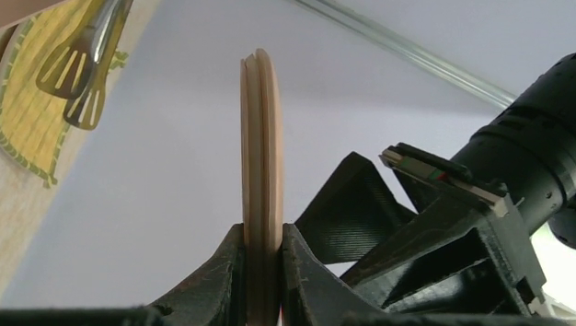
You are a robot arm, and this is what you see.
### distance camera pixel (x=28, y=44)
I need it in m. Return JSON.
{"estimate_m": 0.356}

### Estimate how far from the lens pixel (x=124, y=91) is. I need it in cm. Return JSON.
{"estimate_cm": 70.0}

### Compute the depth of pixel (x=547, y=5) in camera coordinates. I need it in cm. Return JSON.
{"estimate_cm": 70.2}

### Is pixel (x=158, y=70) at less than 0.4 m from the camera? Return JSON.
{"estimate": false}

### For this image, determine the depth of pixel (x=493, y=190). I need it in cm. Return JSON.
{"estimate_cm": 16.8}

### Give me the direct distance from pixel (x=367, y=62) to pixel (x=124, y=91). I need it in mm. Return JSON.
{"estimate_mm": 496}

